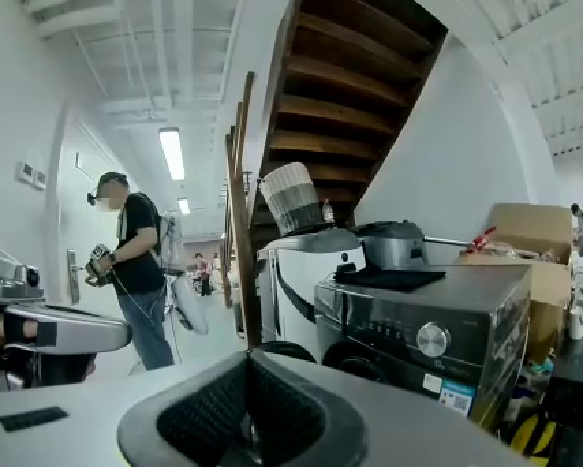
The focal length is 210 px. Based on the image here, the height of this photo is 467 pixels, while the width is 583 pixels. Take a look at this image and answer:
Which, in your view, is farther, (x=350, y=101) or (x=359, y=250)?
(x=350, y=101)

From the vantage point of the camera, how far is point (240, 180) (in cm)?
209.9

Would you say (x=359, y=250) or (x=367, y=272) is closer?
(x=367, y=272)

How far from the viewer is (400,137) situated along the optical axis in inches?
70.72

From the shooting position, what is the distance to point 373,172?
2117 mm

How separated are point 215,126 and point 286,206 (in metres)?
1.618

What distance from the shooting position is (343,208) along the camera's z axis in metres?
2.488

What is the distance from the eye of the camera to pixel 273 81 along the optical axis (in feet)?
3.941

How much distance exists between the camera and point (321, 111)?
1.471 meters

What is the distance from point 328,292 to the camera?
69.3 cm

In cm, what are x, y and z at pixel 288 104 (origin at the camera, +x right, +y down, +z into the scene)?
(0.6, -90.6, 135.3)

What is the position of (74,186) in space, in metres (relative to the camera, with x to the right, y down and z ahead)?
(-1.448, -0.370, 0.937)

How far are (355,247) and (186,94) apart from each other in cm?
177.4

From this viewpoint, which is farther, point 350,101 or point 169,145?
point 169,145

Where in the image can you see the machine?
(438, 312)

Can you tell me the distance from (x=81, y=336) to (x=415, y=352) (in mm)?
542

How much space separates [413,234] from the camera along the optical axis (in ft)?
5.013

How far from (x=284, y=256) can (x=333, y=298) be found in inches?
22.39
